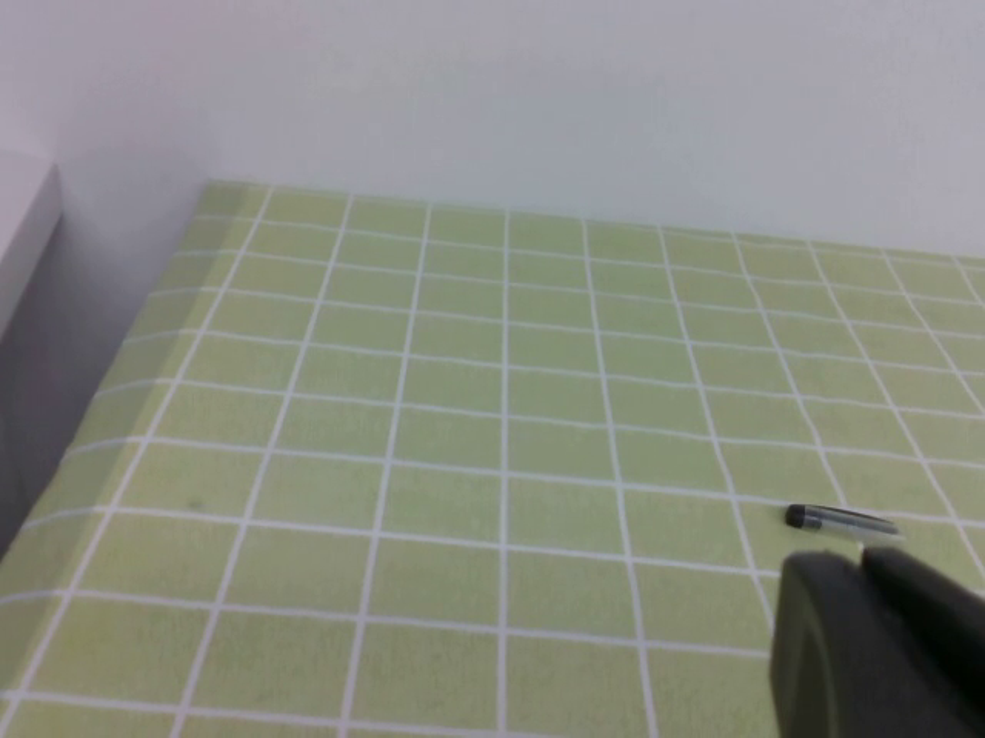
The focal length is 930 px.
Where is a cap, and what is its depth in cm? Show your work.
Pixel: (839, 518)
Endpoints: (785, 513), (898, 530)
Apparent span = sqrt((898 - 785)^2 + (530 - 513)^2) = 114 px
Real span ≈ 5.0 cm
Depth = focal length * real span / apparent span = 930 * 5.0 / 114 = 40.8 cm
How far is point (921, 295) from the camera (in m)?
0.578
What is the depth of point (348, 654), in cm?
32.0
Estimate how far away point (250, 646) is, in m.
0.319
